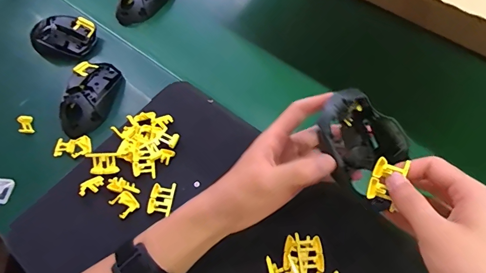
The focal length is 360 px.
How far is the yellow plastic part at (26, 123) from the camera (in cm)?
50.3
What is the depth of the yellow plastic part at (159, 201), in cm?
42.9
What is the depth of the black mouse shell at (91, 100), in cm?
50.5
